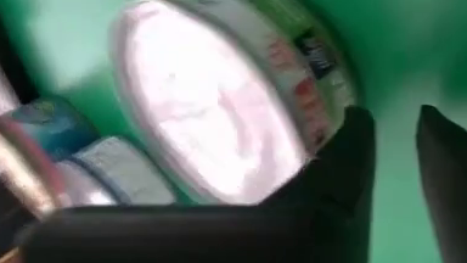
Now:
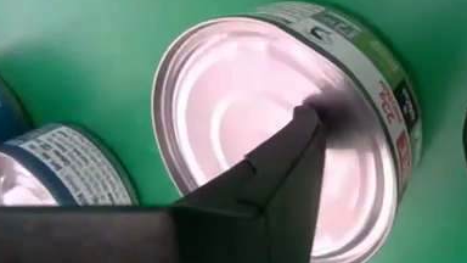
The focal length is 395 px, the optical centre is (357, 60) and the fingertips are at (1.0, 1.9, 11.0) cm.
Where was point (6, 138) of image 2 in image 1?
[76, 150]
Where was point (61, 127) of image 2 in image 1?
[110, 137]
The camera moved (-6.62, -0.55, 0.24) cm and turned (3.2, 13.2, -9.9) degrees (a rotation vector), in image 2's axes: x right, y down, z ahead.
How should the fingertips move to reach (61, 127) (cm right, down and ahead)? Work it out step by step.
Same point in image 1: (110, 137)
Lens distortion: small
Without the rotation = (110, 137) rotated by (-3.2, -13.2, 9.9) degrees = (-60, 116)
Shift in x = -60 - 61 = -121 px
Pixels from centre = -60 - 357 = -417 px
Depth = (focal length * move right - pixels from centre * move ahead) / shift = (395 * (-6.62) - (-417) * 0.24) / (-121) = (-2614.9 - (-100.08)) / (-121) = -2514.82 / (-121) = 20.8 cm
Right of the camera ~ -15.8 cm
Down from the camera ~ 3.6 cm
Offset = (right, down, depth) - fingertips = (-15.8, 3.6, 20.8) - (1.0, 1.9, 11.0) = (-16.8, 1.7, 9.8) cm
If I closed now, would that point be between the fingertips? no
